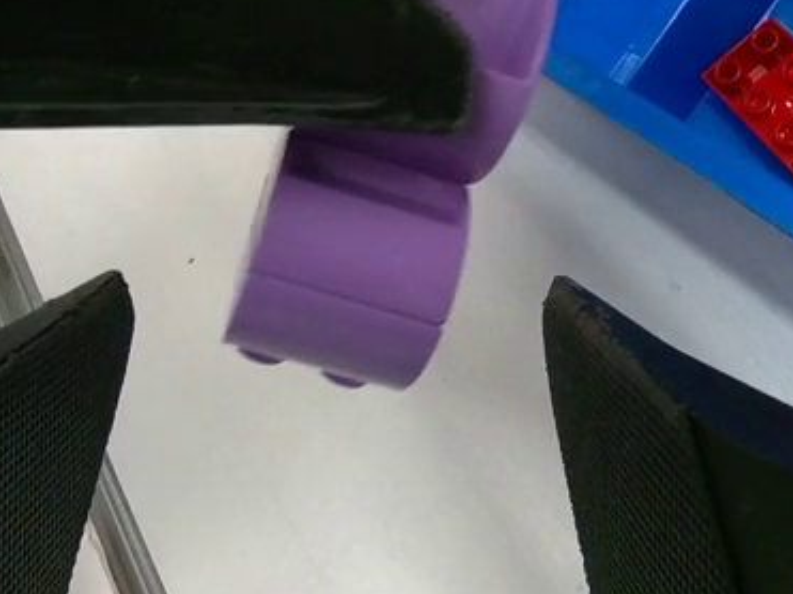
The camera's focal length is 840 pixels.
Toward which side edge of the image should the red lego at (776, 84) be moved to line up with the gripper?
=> Left.
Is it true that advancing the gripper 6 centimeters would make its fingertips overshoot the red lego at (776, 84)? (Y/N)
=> N.
